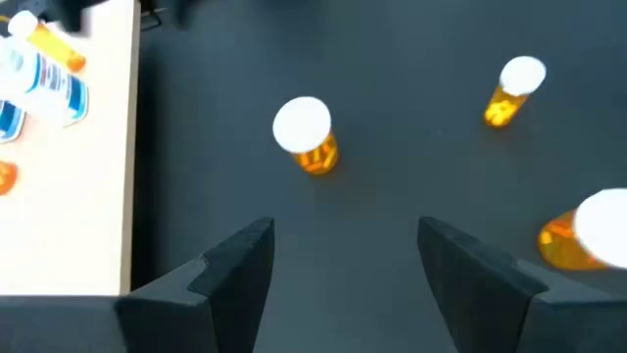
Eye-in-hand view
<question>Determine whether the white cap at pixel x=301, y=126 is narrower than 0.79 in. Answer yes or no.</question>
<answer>No.</answer>
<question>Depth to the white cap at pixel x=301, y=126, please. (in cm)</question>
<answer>24.7</answer>
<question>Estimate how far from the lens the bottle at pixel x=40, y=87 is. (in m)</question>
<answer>0.287</answer>
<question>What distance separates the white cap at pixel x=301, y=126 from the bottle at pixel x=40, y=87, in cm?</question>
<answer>24.7</answer>
